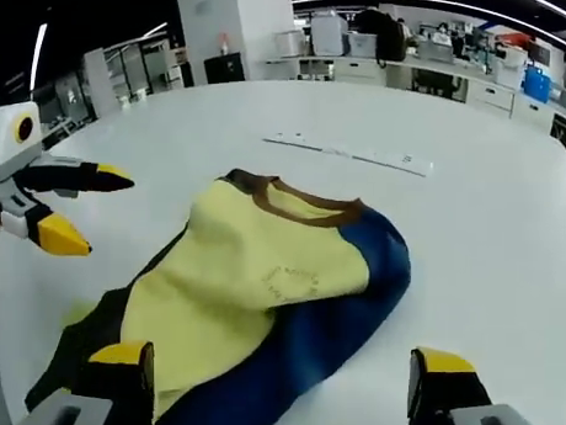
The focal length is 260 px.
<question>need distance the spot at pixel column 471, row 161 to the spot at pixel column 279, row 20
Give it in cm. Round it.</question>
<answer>306 cm.</answer>
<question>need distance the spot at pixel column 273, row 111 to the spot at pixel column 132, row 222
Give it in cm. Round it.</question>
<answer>45 cm.</answer>
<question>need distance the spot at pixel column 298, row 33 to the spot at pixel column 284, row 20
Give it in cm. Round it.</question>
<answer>71 cm.</answer>
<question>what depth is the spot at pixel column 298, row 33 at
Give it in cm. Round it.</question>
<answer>211 cm.</answer>
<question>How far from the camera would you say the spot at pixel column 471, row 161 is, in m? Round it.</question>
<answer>0.35 m.</answer>
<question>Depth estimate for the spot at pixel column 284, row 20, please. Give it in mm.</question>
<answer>2518 mm.</answer>
